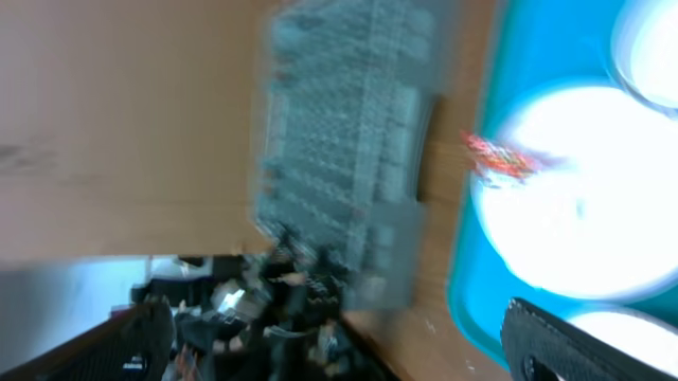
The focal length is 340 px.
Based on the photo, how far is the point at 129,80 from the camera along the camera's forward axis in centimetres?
68.4

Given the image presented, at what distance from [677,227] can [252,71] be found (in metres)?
0.778

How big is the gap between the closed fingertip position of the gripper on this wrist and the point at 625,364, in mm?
62

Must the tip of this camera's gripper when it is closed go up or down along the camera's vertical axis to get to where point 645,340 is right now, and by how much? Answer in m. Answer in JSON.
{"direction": "down", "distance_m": 0.080}

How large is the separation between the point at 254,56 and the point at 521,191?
0.669m

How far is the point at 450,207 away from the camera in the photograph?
0.439 m

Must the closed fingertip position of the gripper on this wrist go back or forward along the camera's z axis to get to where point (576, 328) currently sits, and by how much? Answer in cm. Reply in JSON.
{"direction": "back", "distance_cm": 2.2}

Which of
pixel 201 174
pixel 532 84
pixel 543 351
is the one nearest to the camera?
pixel 543 351

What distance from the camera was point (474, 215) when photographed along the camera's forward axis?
40.7 centimetres

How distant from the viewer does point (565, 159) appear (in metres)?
0.320

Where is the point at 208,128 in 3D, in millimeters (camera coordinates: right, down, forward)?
(-292, -138, 783)

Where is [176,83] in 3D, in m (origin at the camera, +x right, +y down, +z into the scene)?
(-0.341, -0.227, 0.731)

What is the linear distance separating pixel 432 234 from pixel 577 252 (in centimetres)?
17.9

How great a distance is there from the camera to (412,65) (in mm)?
442

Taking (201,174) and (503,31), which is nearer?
(503,31)

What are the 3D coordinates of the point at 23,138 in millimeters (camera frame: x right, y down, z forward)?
(-567, -93, 619)

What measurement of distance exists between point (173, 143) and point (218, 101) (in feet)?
0.455

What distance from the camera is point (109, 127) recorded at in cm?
68.3

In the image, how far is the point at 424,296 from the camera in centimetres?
47.5

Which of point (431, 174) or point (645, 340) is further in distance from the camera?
point (431, 174)

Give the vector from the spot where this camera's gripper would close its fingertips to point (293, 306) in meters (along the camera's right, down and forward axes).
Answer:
(-0.048, 0.100, 0.299)

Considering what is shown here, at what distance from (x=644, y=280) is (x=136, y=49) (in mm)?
839

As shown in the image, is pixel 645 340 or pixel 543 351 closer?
pixel 543 351

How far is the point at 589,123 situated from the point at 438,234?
214 millimetres

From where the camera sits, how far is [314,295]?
0.413 meters

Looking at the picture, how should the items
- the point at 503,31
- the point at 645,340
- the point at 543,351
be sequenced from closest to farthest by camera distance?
the point at 543,351 < the point at 645,340 < the point at 503,31

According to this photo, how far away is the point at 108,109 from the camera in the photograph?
2.216 feet
